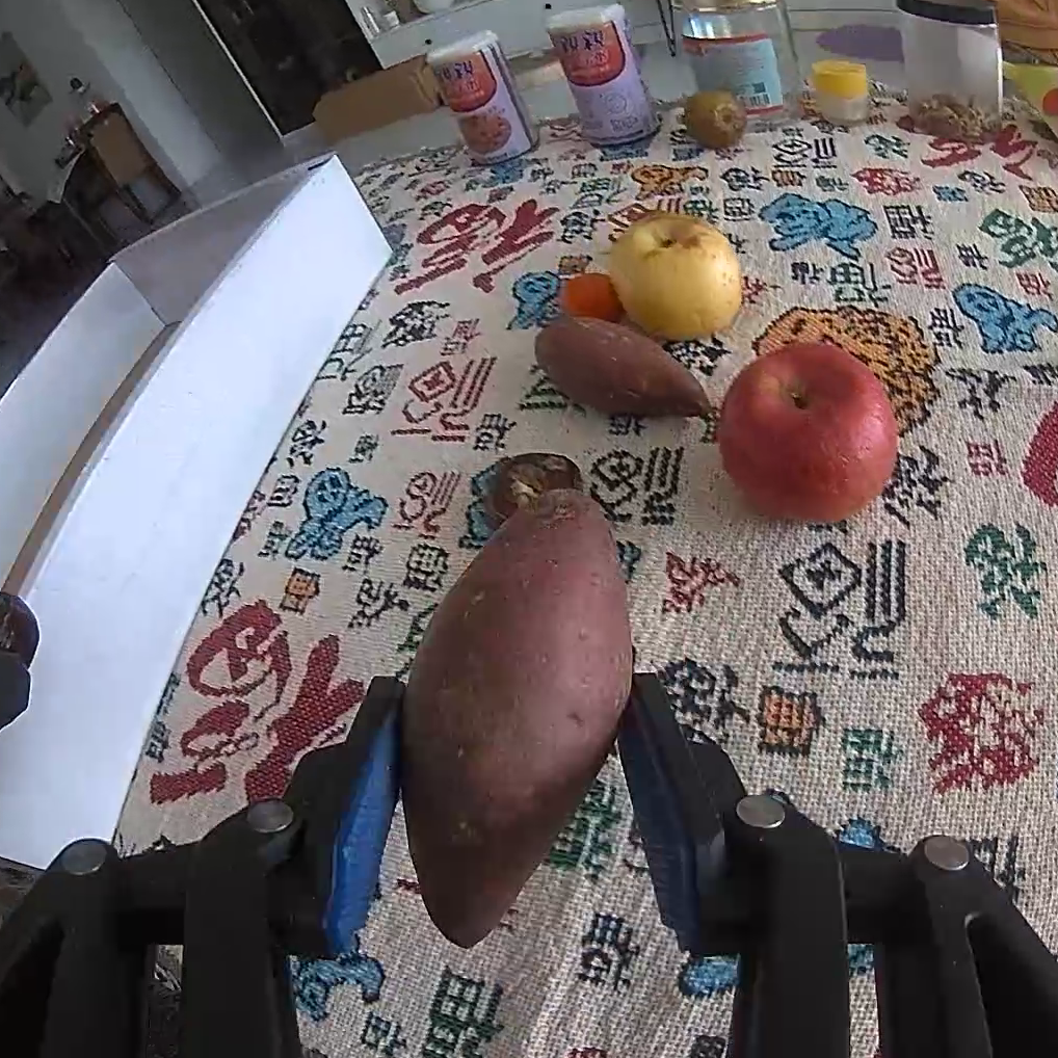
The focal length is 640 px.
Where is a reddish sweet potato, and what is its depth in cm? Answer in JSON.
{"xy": [522, 646], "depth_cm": 10.1}
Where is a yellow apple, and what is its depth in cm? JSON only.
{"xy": [678, 278], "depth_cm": 27.0}
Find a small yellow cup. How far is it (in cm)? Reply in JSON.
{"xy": [839, 85], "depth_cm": 35.5}
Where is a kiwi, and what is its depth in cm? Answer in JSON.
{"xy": [714, 118], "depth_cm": 38.4}
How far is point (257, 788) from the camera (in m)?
0.251
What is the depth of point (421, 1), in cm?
217.0
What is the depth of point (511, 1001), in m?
0.169
